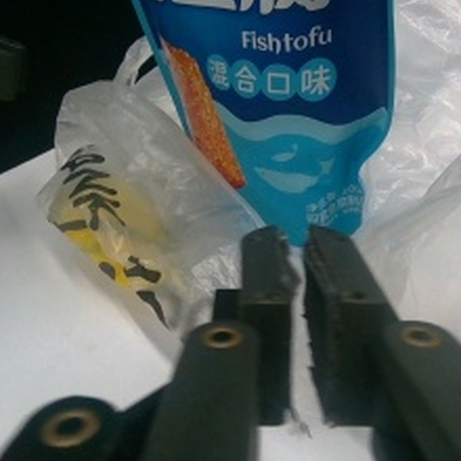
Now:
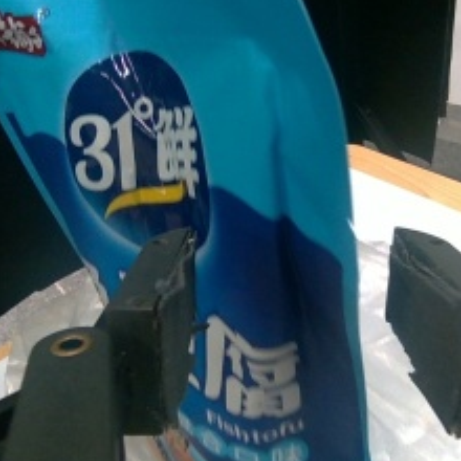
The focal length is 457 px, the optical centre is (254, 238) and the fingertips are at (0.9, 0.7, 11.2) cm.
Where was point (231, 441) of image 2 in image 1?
[265, 62]
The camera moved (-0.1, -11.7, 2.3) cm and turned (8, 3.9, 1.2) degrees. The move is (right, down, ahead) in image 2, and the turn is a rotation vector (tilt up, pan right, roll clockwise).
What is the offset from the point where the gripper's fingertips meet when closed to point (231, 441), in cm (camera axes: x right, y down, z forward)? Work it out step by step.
Same point in image 1: (265, 62)
Lens distortion: small
Corrected for the turn = (265, 62) rotated by (-8, -3.9, -1.2) degrees = (231, 132)
Shift in y = 132 - 441 = -309 px
Pixels from centre = 132 - 238 = -106 px
Depth = (focal length × move down - pixels from centre × move ahead) / shift = (457 × (-11.7) - (-106) × 2.3) / (-309) = (-5346.9 - (-243.8)) / (-309) = -5103.1 / (-309) = 16.5 cm
Right of the camera = (x - centre x) × depth / focal length = (231 - 254) × 16.5 / 457 = -0.8 cm
Down from the camera = (y - centre y) × depth / focal length = (441 - 238) × 16.5 / 457 = 7.3 cm
From the fingertips = (right, down, depth) - fingertips = (-0.8, 7.3, 16.5) - (0.9, 0.7, 11.2) = (-1.7, 6.6, 5.3) cm
Between the fingers? no
